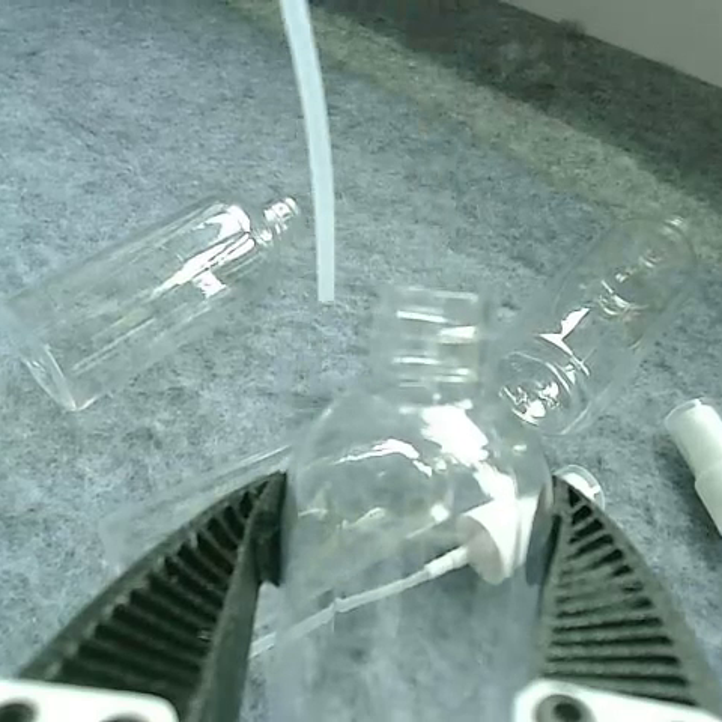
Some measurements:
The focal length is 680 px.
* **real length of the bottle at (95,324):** 123mm
